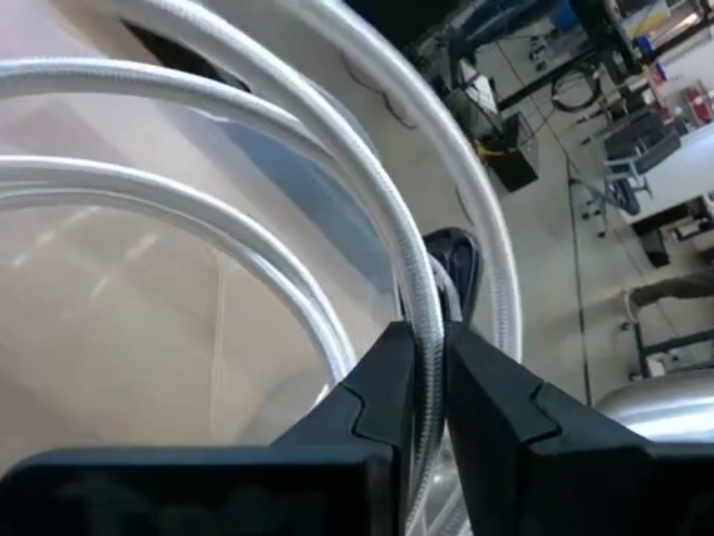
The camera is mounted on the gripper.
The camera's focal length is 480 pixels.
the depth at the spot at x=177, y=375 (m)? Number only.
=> 0.178
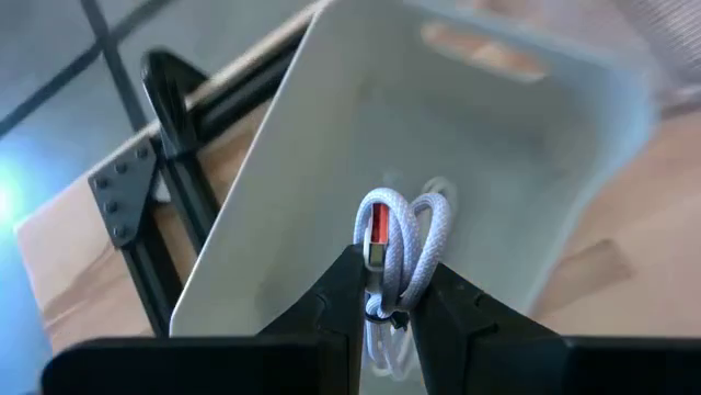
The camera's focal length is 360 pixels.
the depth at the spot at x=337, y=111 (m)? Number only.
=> 0.232
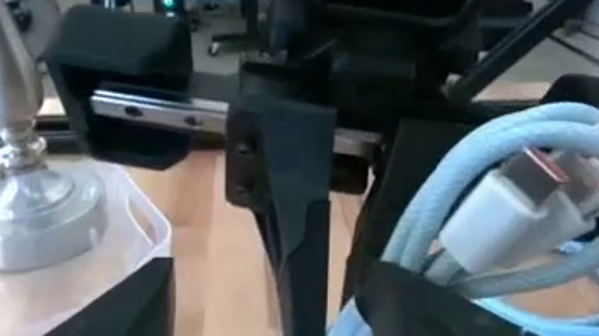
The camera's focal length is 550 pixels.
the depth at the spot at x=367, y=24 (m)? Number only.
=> 0.171
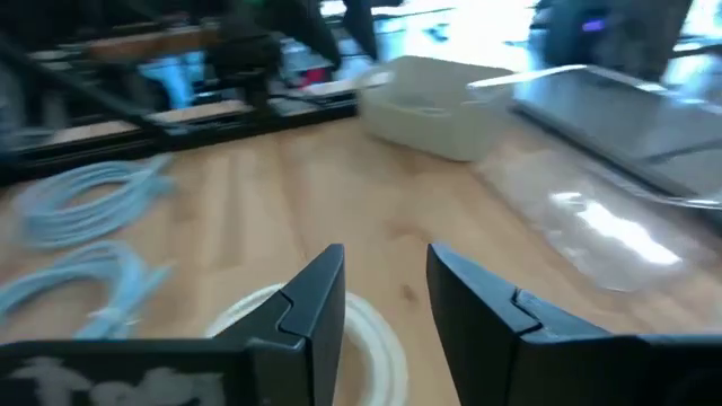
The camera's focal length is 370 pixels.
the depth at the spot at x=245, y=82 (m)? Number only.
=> 0.539
